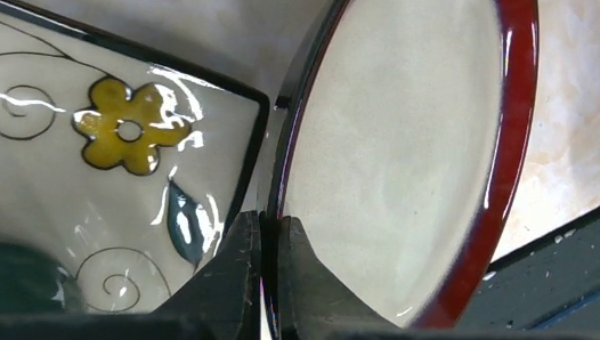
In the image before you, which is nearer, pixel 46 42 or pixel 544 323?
pixel 46 42

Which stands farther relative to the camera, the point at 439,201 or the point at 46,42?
the point at 439,201

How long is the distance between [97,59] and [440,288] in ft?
0.658

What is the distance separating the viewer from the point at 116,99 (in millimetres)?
205

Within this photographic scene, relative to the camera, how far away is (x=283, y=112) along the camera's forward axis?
5.08 inches

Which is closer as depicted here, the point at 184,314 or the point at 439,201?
the point at 184,314

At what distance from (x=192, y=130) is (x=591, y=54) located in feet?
0.807

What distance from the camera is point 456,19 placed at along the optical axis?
0.682 ft

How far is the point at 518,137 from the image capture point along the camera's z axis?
0.268 m

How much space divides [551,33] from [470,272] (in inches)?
5.74

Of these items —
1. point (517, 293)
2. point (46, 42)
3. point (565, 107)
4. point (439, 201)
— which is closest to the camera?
point (46, 42)

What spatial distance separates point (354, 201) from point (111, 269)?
12.4cm

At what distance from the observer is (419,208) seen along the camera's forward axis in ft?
0.751

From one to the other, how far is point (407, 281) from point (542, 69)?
156mm

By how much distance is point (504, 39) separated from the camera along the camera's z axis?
0.784ft

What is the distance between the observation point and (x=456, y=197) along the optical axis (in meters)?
0.254

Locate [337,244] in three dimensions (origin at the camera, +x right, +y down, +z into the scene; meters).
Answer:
(0.014, 0.028, 0.188)

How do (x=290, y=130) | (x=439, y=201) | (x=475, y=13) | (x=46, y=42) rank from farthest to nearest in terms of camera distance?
(x=439, y=201) > (x=475, y=13) > (x=46, y=42) > (x=290, y=130)

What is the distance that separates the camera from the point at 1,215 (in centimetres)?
20.8

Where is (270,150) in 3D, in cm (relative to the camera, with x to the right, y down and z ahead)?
(-0.8, -0.5, 13.3)

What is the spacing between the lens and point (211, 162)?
0.228 meters

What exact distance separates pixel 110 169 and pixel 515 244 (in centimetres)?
25.9

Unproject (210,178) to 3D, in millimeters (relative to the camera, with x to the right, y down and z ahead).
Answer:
(-42, 4, 230)
